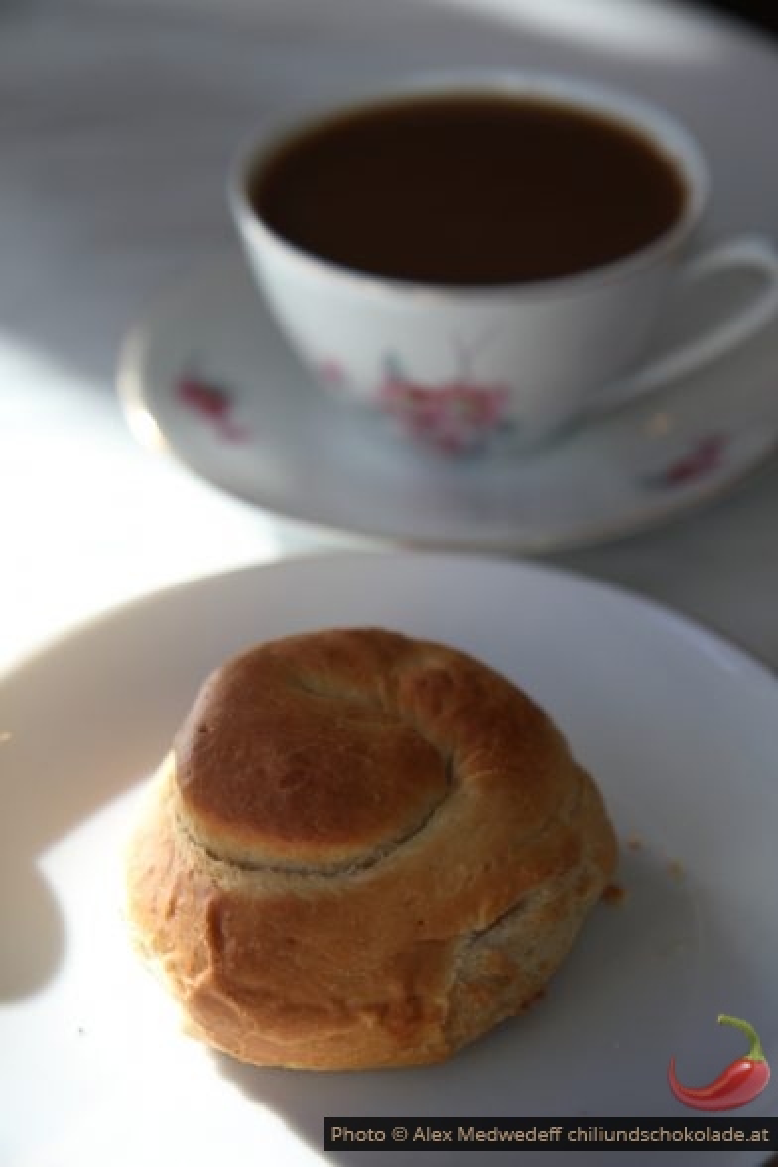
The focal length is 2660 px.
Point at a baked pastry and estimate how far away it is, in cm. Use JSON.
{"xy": [362, 852], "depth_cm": 42.3}
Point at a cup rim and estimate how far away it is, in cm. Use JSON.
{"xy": [485, 86], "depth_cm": 59.6}
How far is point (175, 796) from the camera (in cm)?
43.7
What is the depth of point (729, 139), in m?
0.676
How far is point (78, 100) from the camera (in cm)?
69.6
